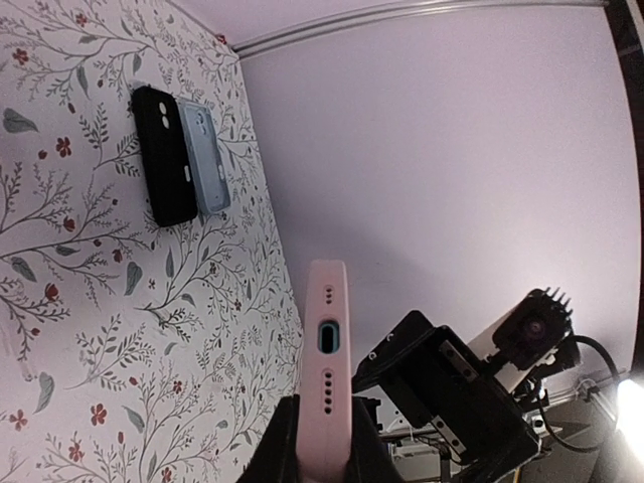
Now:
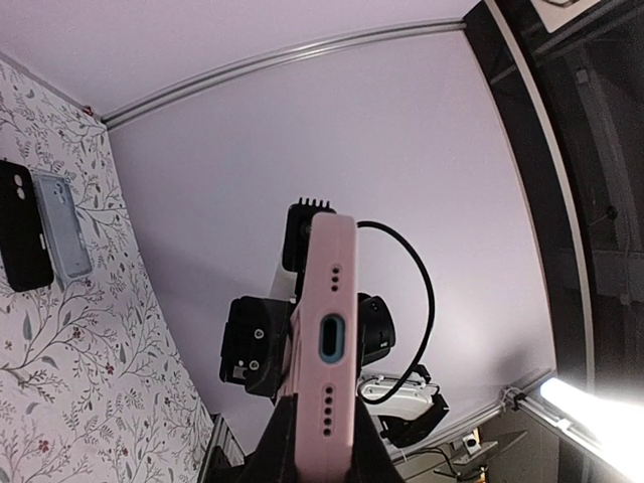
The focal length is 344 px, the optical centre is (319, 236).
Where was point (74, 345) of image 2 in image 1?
[210, 281]
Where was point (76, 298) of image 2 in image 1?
[214, 232]
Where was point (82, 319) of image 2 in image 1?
[217, 254]
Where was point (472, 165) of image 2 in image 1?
[599, 149]
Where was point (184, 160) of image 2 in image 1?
[320, 98]
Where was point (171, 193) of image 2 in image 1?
[304, 130]
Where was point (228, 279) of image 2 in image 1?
[353, 222]
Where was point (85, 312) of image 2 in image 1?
[220, 247]
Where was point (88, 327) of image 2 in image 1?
[222, 262]
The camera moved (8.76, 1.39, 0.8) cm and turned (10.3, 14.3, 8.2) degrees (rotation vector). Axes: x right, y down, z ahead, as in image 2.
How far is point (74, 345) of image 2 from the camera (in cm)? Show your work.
In image 1: (210, 281)
Lens distortion: too large to triangulate
Estimated depth ≈ 33.4 cm
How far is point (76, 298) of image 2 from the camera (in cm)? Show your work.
In image 1: (214, 232)
Lens distortion: too large to triangulate
Estimated depth ≈ 37.3 cm
